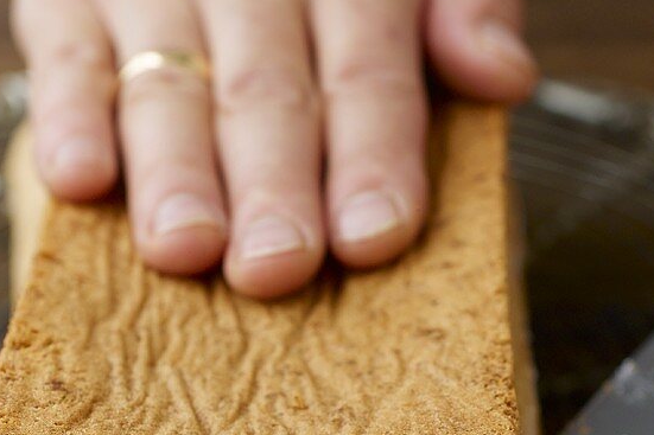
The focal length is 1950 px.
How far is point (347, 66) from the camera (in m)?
0.41
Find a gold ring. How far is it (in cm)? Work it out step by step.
Pixel: (164, 63)
Edges: (121, 66), (209, 62)
Span in the image = sqrt((209 - 121)^2 + (66 - 62)^2) = 88 px
True span: about 1.9 cm
Depth = focal length * true span / span in the image = 1950 * 1.9 / 88 = 42.1 cm
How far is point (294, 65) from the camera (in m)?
0.41
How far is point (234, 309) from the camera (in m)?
0.38
